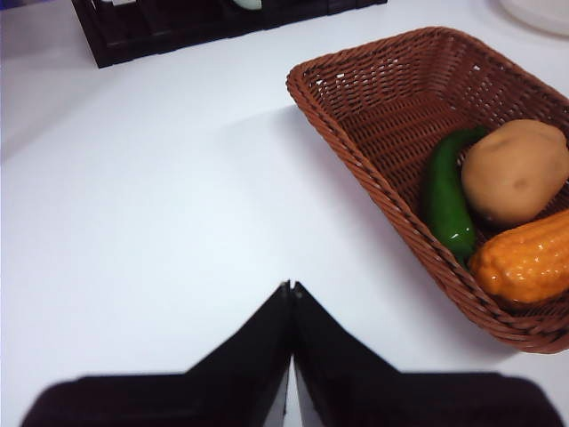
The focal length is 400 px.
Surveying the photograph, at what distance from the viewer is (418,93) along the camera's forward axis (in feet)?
1.410

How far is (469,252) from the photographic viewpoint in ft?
0.901

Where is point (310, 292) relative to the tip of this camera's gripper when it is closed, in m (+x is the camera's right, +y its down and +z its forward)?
(0.014, 0.031, 0.167)

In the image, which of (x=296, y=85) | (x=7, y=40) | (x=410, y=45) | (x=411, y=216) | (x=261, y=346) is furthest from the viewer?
(x=7, y=40)

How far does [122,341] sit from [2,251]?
0.138m

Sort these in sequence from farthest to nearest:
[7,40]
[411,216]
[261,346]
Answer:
[7,40] → [411,216] → [261,346]

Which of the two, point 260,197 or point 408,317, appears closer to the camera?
point 408,317

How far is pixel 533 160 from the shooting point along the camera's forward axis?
276 millimetres

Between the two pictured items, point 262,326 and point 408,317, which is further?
point 408,317

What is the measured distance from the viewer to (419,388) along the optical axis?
0.054 m

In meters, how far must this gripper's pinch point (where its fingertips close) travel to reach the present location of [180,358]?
0.171

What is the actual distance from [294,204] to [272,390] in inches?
10.45

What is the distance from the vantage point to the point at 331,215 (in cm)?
34.4

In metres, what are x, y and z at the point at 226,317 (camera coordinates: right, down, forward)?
(-0.046, 0.074, 0.288)

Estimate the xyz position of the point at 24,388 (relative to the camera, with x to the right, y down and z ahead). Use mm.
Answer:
(-171, 112, 259)

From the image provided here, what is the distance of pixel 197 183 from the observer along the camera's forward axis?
0.369 metres

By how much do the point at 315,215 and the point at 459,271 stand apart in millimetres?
135

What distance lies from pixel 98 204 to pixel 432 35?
1.164 ft

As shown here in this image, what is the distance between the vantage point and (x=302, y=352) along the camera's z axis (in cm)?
9.6

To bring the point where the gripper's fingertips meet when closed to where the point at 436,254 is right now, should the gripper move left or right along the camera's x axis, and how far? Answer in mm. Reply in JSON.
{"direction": "right", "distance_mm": 89}

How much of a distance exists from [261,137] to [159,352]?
226 millimetres

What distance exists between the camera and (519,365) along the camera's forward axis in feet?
0.870

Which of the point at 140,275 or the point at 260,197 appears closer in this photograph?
the point at 140,275

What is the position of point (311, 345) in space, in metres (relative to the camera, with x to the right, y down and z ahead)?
(0.004, 0.029, 0.089)

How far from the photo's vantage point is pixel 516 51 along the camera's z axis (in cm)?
50.3

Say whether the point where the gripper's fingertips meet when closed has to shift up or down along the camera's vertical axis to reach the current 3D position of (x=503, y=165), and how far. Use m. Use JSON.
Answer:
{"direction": "up", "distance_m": 0.060}

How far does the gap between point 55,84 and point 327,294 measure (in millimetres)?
406
